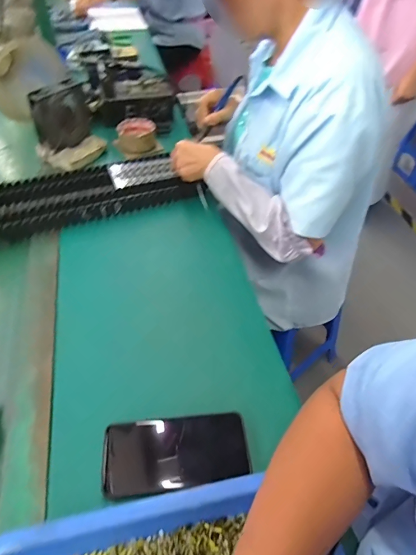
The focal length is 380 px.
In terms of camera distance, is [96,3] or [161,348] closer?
[161,348]

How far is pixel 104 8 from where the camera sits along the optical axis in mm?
1541

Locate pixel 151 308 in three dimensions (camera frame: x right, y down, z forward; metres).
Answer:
(-0.080, 0.044, 0.534)

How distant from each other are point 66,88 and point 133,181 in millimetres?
258

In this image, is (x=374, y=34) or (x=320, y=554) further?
(x=374, y=34)

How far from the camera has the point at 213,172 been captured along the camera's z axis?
664 mm

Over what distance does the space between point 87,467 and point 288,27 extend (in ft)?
2.179

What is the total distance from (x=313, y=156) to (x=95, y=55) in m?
0.756

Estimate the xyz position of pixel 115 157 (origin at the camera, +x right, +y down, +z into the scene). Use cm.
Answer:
(-21.5, -27.9, 87.3)

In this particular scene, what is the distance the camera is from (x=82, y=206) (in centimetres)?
69.0

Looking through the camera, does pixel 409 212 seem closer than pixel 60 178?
No

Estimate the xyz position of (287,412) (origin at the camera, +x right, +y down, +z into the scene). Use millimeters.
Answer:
(102, 174, 482)

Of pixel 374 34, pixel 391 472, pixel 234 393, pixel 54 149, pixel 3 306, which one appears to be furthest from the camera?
pixel 374 34

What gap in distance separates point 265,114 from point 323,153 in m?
0.157

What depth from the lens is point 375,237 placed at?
58.06 inches

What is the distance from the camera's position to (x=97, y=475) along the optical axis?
0.409 meters

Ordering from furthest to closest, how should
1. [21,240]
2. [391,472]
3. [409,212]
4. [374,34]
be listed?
[409,212]
[374,34]
[21,240]
[391,472]

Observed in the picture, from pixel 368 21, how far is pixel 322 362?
1171 millimetres

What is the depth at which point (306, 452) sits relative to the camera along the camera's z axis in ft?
1.172

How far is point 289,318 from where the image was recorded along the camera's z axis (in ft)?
2.813

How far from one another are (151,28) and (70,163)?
1.567m

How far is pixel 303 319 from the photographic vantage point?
871 millimetres

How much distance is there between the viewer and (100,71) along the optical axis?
2.962ft
